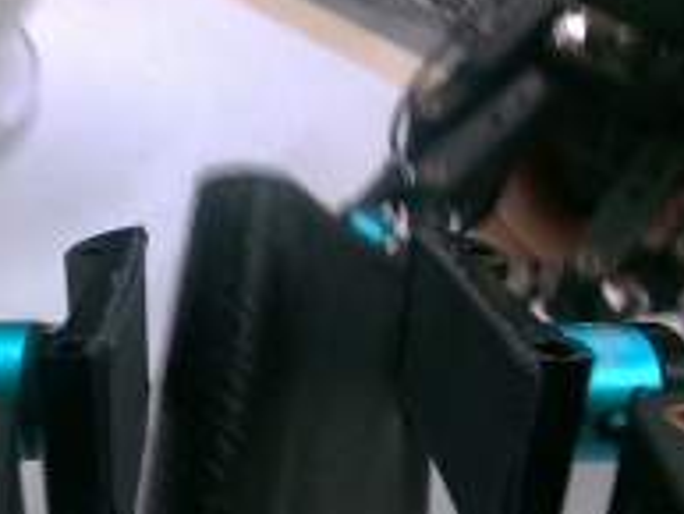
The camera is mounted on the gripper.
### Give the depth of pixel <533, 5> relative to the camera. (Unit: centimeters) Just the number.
21.9

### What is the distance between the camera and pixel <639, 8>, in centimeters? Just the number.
19.4

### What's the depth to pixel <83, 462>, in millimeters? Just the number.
78

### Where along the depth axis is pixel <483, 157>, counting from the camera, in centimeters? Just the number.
19.8

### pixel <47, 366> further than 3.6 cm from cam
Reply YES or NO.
YES.

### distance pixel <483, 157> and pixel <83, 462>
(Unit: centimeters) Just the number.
14.2

